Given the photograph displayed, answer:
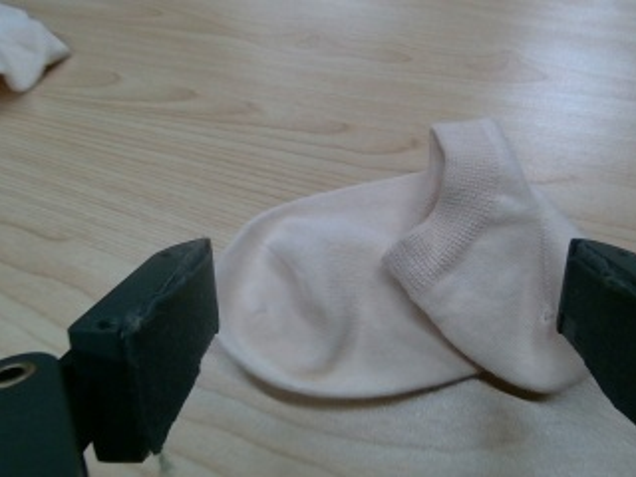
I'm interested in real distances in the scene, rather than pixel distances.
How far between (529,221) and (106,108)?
21.1 cm

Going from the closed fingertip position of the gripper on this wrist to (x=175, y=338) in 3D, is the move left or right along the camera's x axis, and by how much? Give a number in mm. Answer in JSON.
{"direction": "left", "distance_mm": 42}

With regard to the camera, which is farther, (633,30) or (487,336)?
(633,30)

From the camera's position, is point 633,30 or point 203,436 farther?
point 633,30

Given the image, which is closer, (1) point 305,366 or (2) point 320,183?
(1) point 305,366

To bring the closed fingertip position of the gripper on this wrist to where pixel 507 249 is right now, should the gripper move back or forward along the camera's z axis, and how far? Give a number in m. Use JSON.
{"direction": "forward", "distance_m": 0.019}

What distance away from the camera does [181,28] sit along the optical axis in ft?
0.87

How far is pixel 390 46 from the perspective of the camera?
0.23 metres

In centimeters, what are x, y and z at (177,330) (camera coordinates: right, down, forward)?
(-2.4, 1.6, 7.7)

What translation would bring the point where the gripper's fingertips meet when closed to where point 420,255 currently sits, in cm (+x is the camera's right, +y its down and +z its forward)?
(1.5, -0.1, 2.4)

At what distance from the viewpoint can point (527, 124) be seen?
0.18 metres

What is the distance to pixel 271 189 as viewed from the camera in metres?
0.18

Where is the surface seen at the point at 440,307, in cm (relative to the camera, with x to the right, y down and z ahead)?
(3.8, 2.1, 13.2)

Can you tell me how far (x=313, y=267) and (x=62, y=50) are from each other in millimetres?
216

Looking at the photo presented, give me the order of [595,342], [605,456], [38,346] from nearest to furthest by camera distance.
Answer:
[595,342], [605,456], [38,346]

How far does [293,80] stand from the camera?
0.733 ft

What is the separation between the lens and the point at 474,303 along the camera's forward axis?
0.13m

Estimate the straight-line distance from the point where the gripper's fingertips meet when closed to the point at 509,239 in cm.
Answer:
4.6

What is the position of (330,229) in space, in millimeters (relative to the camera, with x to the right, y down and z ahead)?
(5, -3, 159)

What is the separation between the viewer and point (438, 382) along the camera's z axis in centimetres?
13.0

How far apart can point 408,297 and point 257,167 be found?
0.09 meters

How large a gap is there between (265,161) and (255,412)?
0.10 meters

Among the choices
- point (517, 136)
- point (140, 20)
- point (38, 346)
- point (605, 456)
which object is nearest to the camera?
point (605, 456)

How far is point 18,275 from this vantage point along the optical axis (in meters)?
0.18

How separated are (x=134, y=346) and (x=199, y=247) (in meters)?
0.03

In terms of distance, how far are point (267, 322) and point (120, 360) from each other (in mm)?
86

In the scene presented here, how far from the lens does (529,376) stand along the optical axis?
0.12 metres
